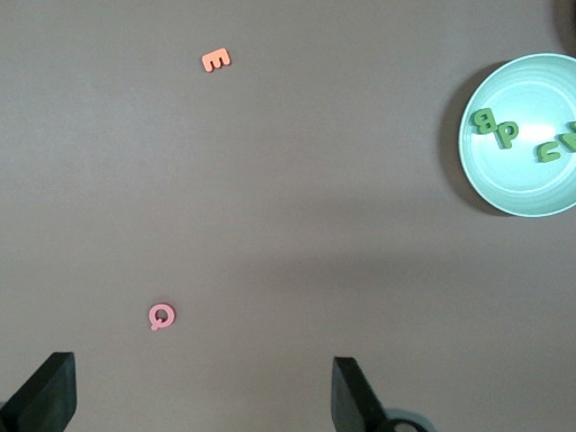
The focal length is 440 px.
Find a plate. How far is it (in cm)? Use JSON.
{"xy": [524, 123], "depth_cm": 54.7}
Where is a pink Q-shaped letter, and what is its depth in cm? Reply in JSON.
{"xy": [156, 323], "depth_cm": 56.7}
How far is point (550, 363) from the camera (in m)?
0.589
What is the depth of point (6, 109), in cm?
54.3
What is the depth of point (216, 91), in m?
0.543
